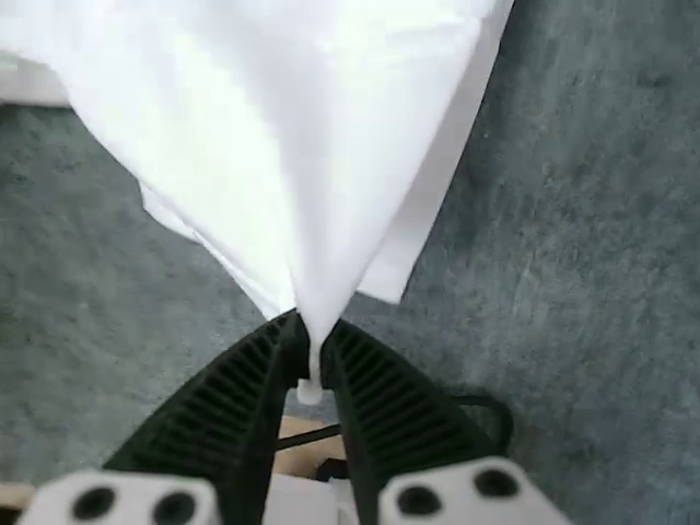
How far is pixel 362,311 from me, looking through this camera? A rough figure will do. It's roughly 20 centimetres from the lens.
What distance is pixel 33,203 from the camera at? A rough figure will do. It's about 19 centimetres away.
In the actual world, pixel 131,251 is how far from pixel 562,343? A rough figure will do. Straight line: 17 centimetres.
From where this photo was taken, how far away is pixel 415,446? A rough figure will do. Looks like 9 centimetres.
Judge whether pixel 562,343 lies more than 11 centimetres away from the camera. Write 1 for yes and 0 for no. 1
Find the depth of pixel 131,251. A rough figure will do. Maybe 19 centimetres.
Tell me the distance from the camera to pixel 137,163. A rough figure will do. Approximately 18 centimetres.
